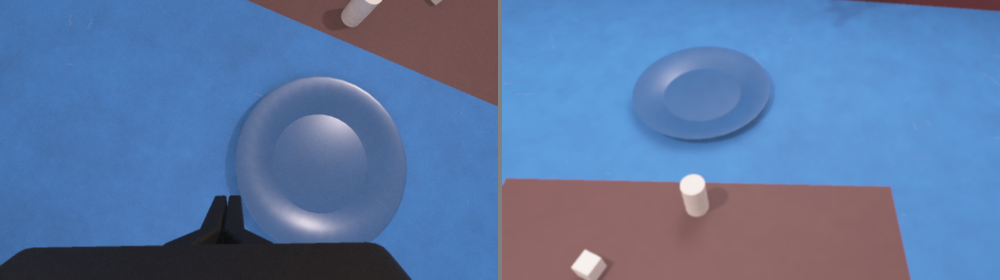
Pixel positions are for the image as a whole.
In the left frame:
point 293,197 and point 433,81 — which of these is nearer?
point 293,197

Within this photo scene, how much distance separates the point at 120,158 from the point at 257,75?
18.9cm

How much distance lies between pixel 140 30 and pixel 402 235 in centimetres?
41.2

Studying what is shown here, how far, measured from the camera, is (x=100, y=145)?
28.5cm

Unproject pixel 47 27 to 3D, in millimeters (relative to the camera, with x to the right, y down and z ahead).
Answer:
(-233, -131, 293)

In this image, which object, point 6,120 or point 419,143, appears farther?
point 419,143

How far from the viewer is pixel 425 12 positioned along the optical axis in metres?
0.36

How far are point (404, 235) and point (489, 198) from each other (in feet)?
0.45

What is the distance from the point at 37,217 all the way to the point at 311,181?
304mm

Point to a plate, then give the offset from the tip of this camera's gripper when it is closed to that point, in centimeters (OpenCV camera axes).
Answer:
[321,164], offset (9.8, -0.1, 20.0)

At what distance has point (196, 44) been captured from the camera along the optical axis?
1.030 ft

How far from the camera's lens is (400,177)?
1.024 ft

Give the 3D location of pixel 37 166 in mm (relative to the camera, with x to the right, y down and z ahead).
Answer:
(-228, 28, 275)

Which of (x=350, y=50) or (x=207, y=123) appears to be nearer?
(x=207, y=123)

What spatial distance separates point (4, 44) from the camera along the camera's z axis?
0.935 ft

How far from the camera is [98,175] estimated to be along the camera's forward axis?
28.1 centimetres

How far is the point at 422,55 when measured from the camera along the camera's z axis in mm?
355

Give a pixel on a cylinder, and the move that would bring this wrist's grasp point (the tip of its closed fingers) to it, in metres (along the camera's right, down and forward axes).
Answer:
(358,11), offset (0.145, -0.190, 0.202)

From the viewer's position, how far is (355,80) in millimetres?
337
